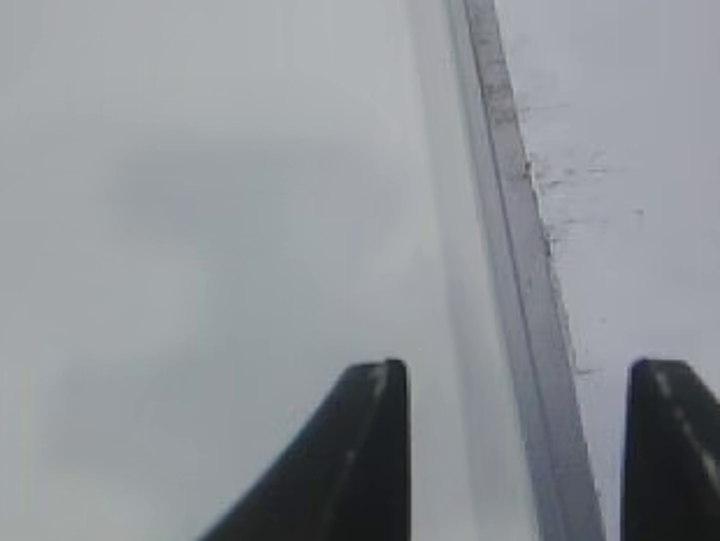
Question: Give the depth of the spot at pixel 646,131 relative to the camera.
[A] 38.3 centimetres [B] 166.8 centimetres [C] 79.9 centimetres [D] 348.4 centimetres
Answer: [A]

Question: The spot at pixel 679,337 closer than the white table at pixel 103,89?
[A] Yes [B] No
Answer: [A]

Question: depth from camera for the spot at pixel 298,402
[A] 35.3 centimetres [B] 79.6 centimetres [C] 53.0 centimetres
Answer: [A]

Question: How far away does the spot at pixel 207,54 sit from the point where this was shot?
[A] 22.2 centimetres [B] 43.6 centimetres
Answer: [B]

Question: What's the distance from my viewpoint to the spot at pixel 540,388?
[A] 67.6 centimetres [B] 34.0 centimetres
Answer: [B]

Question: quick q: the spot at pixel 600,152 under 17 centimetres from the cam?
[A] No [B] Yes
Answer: [A]

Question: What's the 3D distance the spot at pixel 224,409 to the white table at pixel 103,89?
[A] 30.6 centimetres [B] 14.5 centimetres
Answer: [B]

